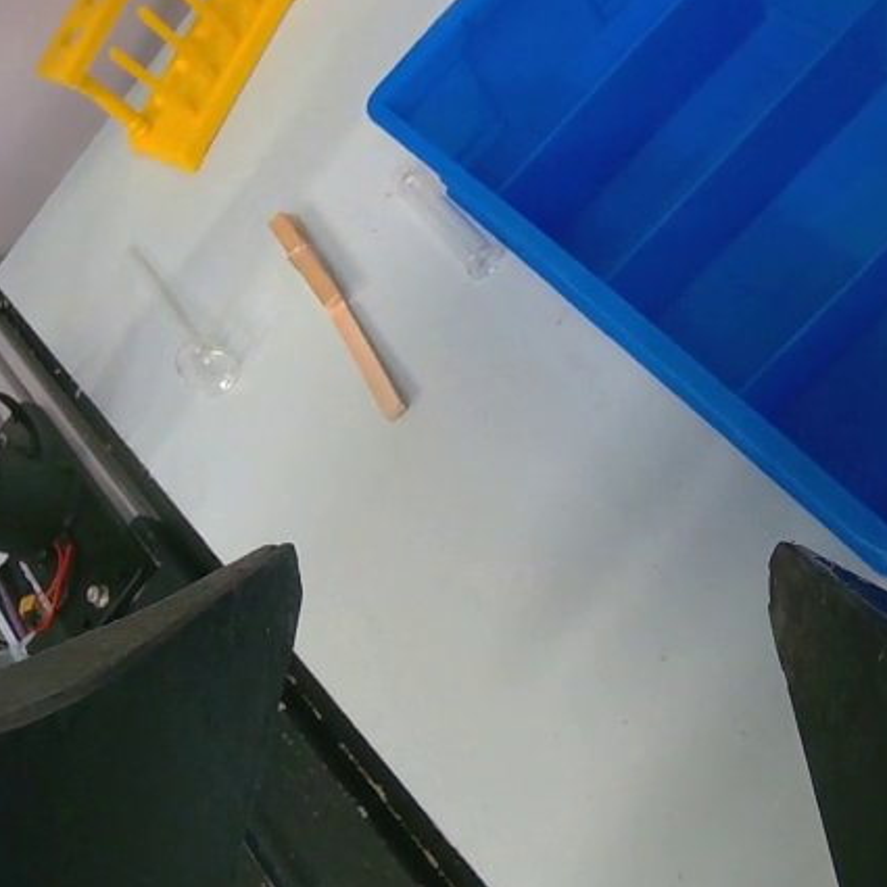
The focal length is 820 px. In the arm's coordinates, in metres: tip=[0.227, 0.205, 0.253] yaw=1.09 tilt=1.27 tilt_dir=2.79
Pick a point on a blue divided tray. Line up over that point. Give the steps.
Blue divided tray: pixel (873, 201)
Going straight down, the gripper lands at: (748, 682)
Error right in the picture ≈ 0.081 m
Error up in the picture ≈ 0.216 m
Picture right, in the arm's axes = (cos(yaw), sin(yaw)) = (cos(1.09), sin(1.09)) = (0.462, 0.887)
Picture up, in the arm's axes = (-sin(yaw), cos(yaw)) = (-0.887, 0.462)
Move = error right * picture right + error up * picture up = 0.081 * (0.462, 0.887) + 0.216 * (-0.887, 0.462) = (-0.154, 0.172) m
New position = tip + move = (0.227, 0.205) + (-0.154, 0.172) = (0.073, 0.377) m
Length of the move = sqrt((-0.154)^2 + 0.172^2) = 0.231 m
Lined up before the move (within 0.02 m)? 0.231 >= 0.02, so no
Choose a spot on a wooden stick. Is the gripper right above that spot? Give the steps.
Wooden stick: pixel (289, 232)
Going straight down, the gripper lands at: (748, 682)
Error right in the picture ≈ -0.261 m
Error up in the picture ≈ 0.289 m
Picture right, in the arm's axes = (cos(yaw), sin(yaw)) = (cos(1.09), sin(1.09)) = (0.462, 0.887)
Picture up, in the arm's axes = (-sin(yaw), cos(yaw)) = (-0.887, 0.462)
Move = error right * picture right + error up * picture up = -0.261 * (0.462, 0.887) + 0.289 * (-0.887, 0.462) = (-0.377, -0.098) m
New position = tip + move = (0.227, 0.205) + (-0.377, -0.098) = (-0.150, 0.107) m
Length of the move = sqrt((-0.377)^2 + (-0.098)^2) = 0.390 m
Lined up (within 0.02 m)? 0.390 >= 0.02, so no
